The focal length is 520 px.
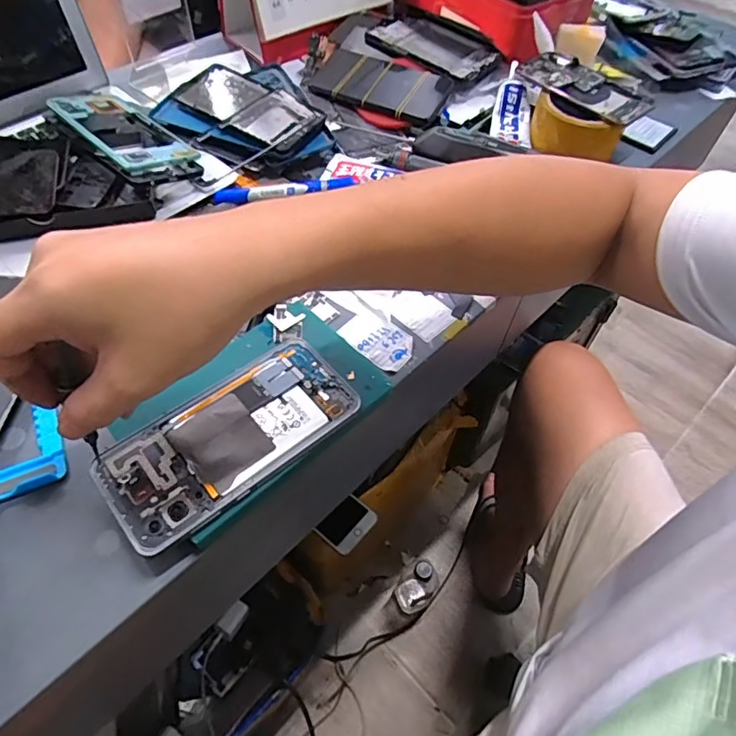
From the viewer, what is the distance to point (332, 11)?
65.4 cm

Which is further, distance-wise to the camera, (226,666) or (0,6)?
(0,6)

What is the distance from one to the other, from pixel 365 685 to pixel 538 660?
0.526m

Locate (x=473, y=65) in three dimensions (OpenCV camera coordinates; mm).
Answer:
(119, -341, 585)

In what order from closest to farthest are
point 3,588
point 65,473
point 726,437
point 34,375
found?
point 34,375 < point 3,588 < point 65,473 < point 726,437

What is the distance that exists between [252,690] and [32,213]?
61.5cm

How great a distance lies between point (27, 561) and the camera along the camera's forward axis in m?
0.309

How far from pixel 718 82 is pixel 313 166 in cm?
52.7

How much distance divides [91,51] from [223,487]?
1.712 ft

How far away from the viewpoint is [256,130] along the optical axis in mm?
529

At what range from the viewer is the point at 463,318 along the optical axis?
42.9cm

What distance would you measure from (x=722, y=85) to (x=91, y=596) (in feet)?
2.790

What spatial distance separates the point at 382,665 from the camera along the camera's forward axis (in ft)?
2.975

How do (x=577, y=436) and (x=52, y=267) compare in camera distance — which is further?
(x=577, y=436)

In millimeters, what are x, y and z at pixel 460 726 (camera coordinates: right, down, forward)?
(153, 597, 858)

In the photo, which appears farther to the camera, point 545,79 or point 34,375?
point 545,79

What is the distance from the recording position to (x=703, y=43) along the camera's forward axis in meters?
0.658

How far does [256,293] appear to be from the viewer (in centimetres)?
23.5

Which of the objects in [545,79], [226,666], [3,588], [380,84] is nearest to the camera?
[3,588]

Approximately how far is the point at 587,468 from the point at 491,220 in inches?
15.99

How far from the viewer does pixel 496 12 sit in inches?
23.46

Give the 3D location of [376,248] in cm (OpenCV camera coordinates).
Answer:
(0.4, -5.9, 25.6)

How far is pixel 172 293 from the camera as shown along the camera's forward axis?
0.222m
